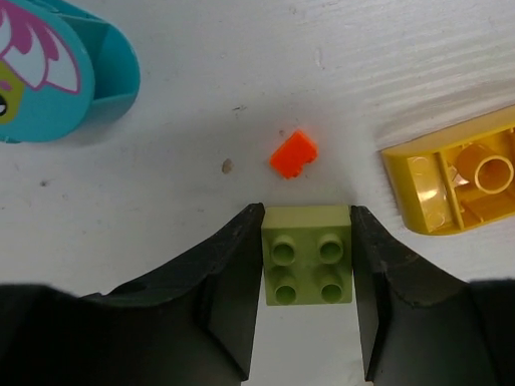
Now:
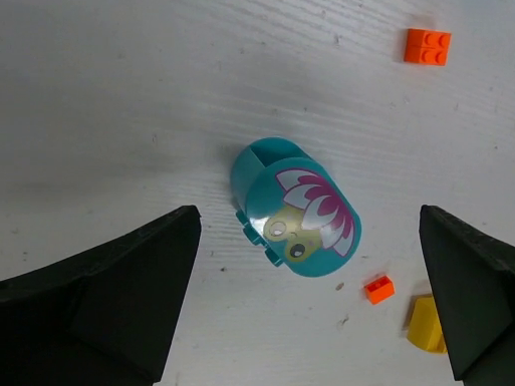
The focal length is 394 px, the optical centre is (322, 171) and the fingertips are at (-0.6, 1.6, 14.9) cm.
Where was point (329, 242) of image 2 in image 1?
[35, 75]
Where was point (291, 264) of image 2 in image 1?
[7, 128]
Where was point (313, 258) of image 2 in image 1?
[29, 108]
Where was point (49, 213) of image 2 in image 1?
out of view
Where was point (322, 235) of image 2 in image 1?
[15, 66]
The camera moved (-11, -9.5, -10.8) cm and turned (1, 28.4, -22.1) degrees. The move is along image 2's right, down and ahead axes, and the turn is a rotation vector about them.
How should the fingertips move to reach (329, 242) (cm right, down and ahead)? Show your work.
Match in image 1: (35, 75)
Lens distortion: small
Corrected for the turn = (35, 75) rotated by (-1, -28.4, 22.1) degrees = (-346, -220)
Disparity in x = -346 − 329 = -675 px
Pixels from centre = -346 − 322 = -668 px
Depth = (focal length × move right − pixels from centre × move ahead) ÷ disparity = (394 × (-11) − (-668) × (-10.8)) ÷ (-675) = (-4334 − 7214.4) ÷ (-675) = -11548.4 ÷ (-675) = 17.1 cm
Right of the camera = (x − centre x) × depth ÷ focal length = (329 − 322) × 17.1 ÷ 394 = 0.3 cm
Down from the camera = (y − centre y) × depth ÷ focal length = (242 − 171) × 17.1 ÷ 394 = 3.1 cm
Offset = (right, down, depth) − fingertips = (0.3, 3.1, 17.1) − (-0.6, 1.6, 14.9) = (0.9, 1.5, 2.2) cm
Between the fingers? no
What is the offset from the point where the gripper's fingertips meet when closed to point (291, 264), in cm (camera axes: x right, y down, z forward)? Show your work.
Match in image 1: (7, 128)
Lens distortion: small
Corrected for the turn = (7, 128) rotated by (-1, -28.4, 22.1) degrees = (-485, -181)
Disparity in x = -485 − 291 = -776 px
Pixels from centre = -485 − 322 = -807 px
Depth = (focal length × move right − pixels from centre × move ahead) ÷ disparity = (394 × (-11) − (-807) × (-10.8)) ÷ (-776) = (-4334 − 8715.6) ÷ (-776) = -13049.6 ÷ (-776) = 16.8 cm
Right of the camera = (x − centre x) × depth ÷ focal length = (291 − 322) × 16.8 ÷ 394 = -1.3 cm
Down from the camera = (y − centre y) × depth ÷ focal length = (264 − 171) × 16.8 ÷ 394 = 4.0 cm
Offset = (right, down, depth) − fingertips = (-1.3, 4.0, 16.8) − (-0.6, 1.6, 14.9) = (-0.7, 2.4, 1.9) cm
Between the fingers? no
